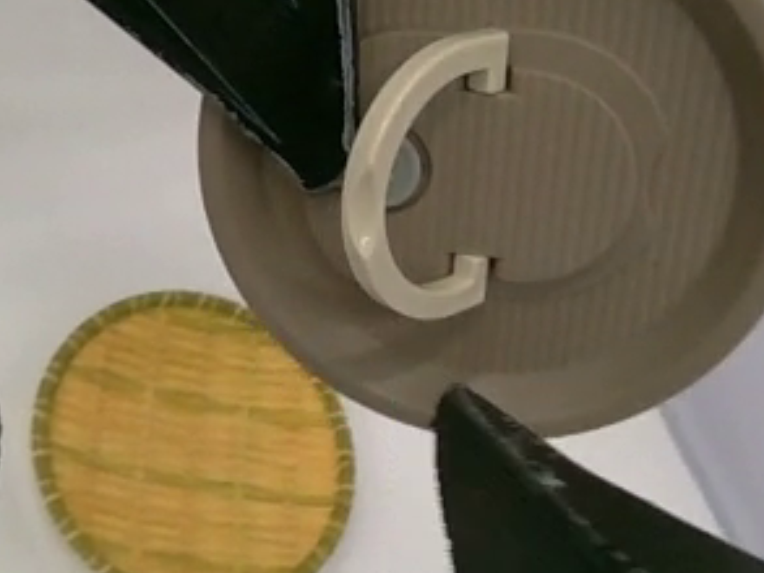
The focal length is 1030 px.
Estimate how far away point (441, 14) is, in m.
0.188
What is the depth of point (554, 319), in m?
0.202
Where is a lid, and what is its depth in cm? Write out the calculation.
Pixel: (585, 225)
Edges: (360, 33), (751, 324)
Size in pixels = sqrt((751 - 360)**2 + (324 - 33)**2) = 487 px
Actual size ~ 8.9 cm
Depth = focal length * actual size / size in pixels = 1030 * 8.9 / 487 = 18.8 cm
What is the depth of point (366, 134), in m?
0.187
